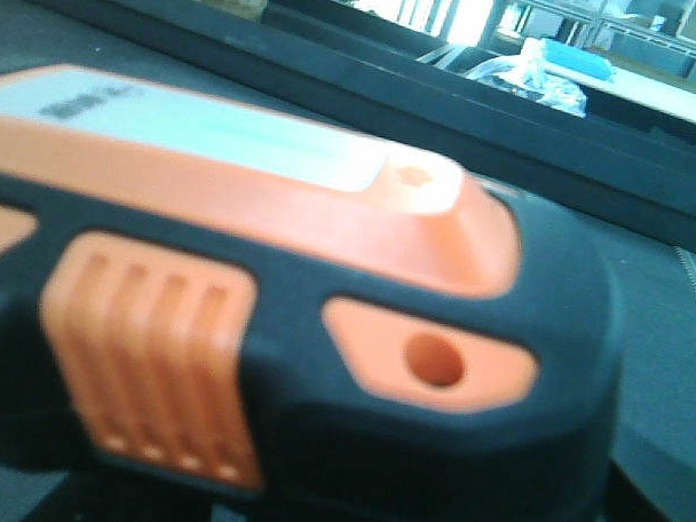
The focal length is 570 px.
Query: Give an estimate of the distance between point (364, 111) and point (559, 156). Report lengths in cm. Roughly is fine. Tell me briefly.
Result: Going straight from point (364, 111) to point (559, 156) covers 24 centimetres.
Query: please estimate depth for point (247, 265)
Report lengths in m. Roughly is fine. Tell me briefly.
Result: Looking through the camera, point (247, 265) is about 0.06 metres away.
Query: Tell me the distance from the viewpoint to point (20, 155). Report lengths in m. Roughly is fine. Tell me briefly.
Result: Point (20, 155) appears at a camera distance of 0.07 metres.
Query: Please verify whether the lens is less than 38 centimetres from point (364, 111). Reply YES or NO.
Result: NO.
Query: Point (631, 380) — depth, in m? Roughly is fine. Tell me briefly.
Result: The estimated depth of point (631, 380) from the camera is 0.42 metres.
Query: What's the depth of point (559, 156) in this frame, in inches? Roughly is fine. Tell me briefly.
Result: Point (559, 156) is at a depth of 26 inches.
